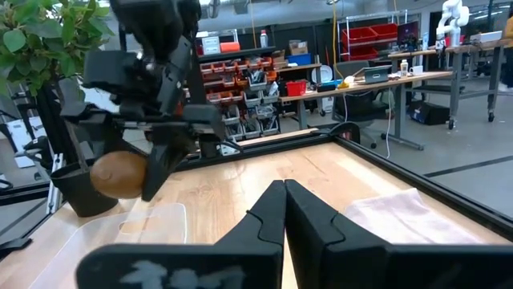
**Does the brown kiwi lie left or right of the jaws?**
left

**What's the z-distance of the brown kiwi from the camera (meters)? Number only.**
0.25

